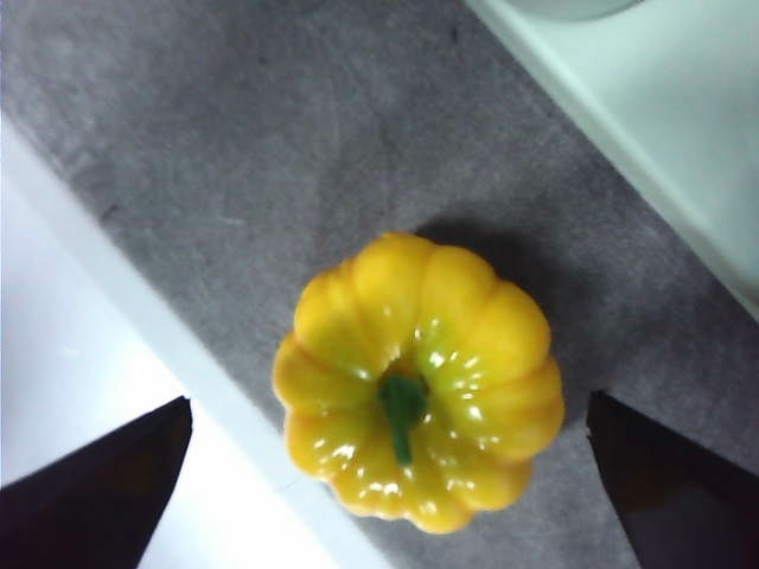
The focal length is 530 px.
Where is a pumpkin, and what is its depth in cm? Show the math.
Pixel: (415, 379)
Endpoints: (355, 512), (482, 258)
Size in the image = √((482 − 355)² + (512 − 258)²) = 284 px
Actual size ≈ 7.2 cm
Distance = focal length × actual size ÷ size in the image = 530 × 7.2 ÷ 284 = 13.4 cm
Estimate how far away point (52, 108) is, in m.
0.201
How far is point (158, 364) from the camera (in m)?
0.206
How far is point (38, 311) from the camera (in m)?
0.215
